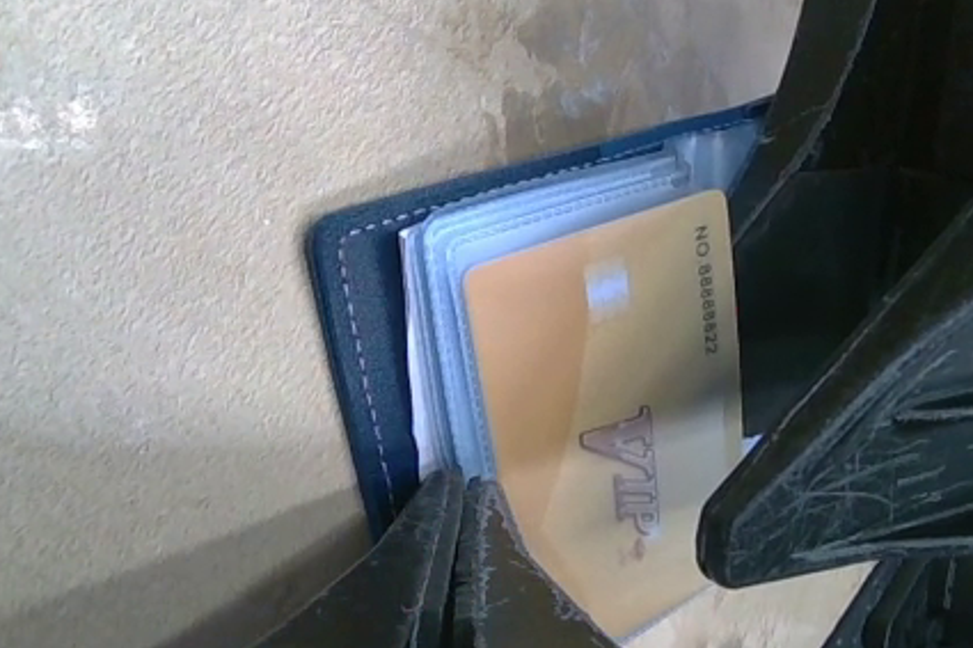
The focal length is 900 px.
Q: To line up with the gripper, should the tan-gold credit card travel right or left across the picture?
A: left
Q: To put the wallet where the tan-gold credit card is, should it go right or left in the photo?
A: right
